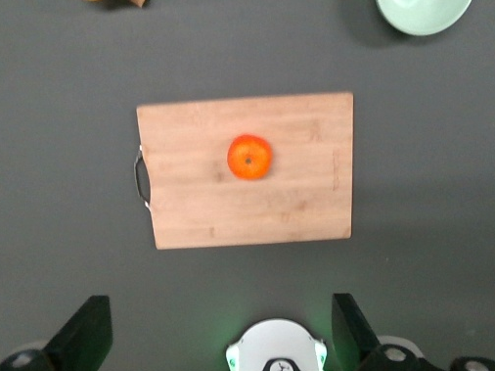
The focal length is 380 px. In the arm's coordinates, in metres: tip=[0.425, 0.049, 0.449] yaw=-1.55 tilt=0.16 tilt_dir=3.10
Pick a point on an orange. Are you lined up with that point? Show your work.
Orange: pixel (248, 159)
Where the gripper would land: (241, 152)
Offset right in the picture ≈ 0.010 m
Offset up in the picture ≈ -0.010 m
Picture right, in the arm's axes = (cos(yaw), sin(yaw)) = (cos(-1.55), sin(-1.55)) = (0.021, -1.000)
Picture up, in the arm's axes = (-sin(yaw), cos(yaw)) = (1.000, 0.021)
Move = offset right · picture right + offset up · picture up = 0.010 · (0.021, -1.000) + (-0.010) · (1.000, 0.021) = (-0.010, -0.010) m
New position = tip + move = (0.425, 0.049) + (-0.010, -0.010) = (0.415, 0.039) m
Length of the move = √((-0.010)² + (-0.010)²) = 0.014 m
Lined up (within 0.02 m)? 0.014 < 0.02, so yes
